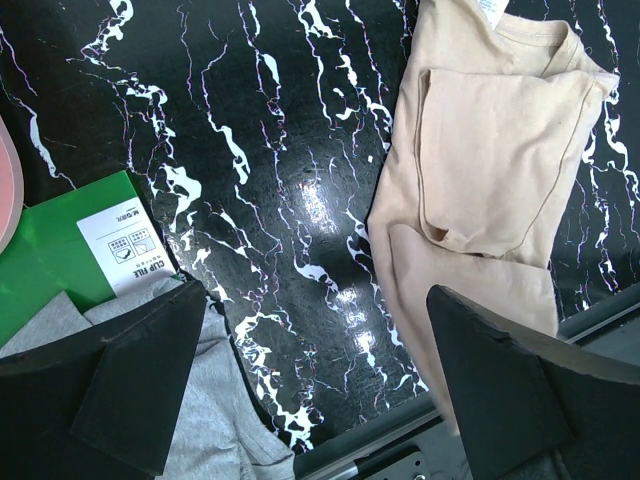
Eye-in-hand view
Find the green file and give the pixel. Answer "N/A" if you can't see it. column 50, row 260
